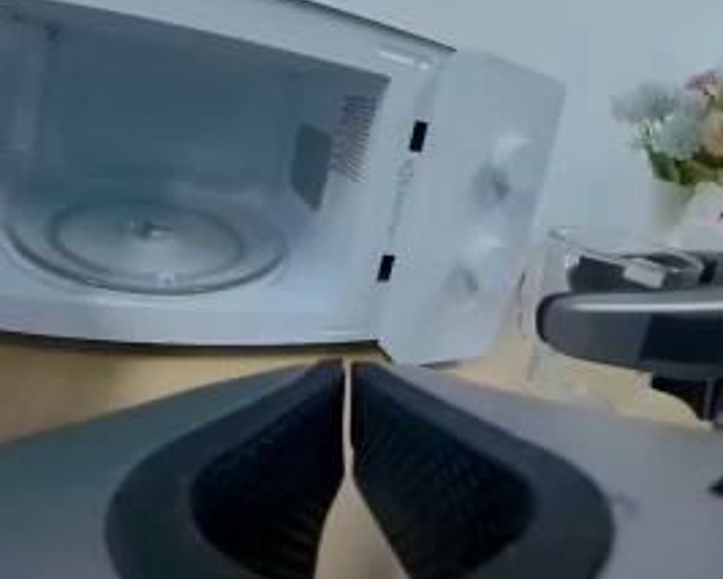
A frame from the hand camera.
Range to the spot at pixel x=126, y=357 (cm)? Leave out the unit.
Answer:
27.7
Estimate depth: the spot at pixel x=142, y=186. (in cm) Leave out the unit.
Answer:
43.8
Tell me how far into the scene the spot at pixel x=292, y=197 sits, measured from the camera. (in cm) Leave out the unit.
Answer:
42.7
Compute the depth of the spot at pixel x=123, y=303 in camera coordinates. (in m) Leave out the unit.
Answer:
0.253
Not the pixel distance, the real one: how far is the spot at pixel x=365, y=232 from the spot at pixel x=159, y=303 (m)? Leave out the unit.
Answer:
0.152
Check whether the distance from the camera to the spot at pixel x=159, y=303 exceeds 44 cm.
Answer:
nope
